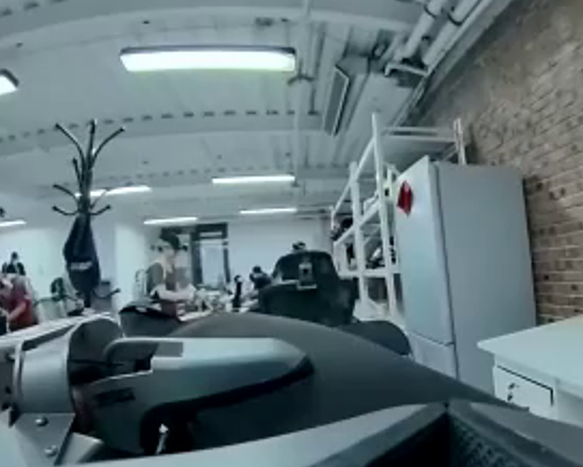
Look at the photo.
Q1. Can you measure the surface at (338, 231) to the surface at (545, 405)?
A1. 351 cm

Q2. Can you measure the surface at (538, 315) to the surface at (364, 289)?
A2. 153 cm

Q3. Can you measure the surface at (442, 50) to the surface at (543, 136)?
A3. 109 cm

Q4. Depth comparison between the surface at (442, 50) and the surface at (543, 136): which is farther?
A4. the surface at (442, 50)

Q5. which one is more distant the surface at (254, 140) or the surface at (364, 289)
A5. the surface at (254, 140)

Q6. Along the viewing direction, how far away is the surface at (338, 231)?
A6. 410 cm

Q7. What's the z-distance of the surface at (545, 405) from the camera?
A7. 63 cm

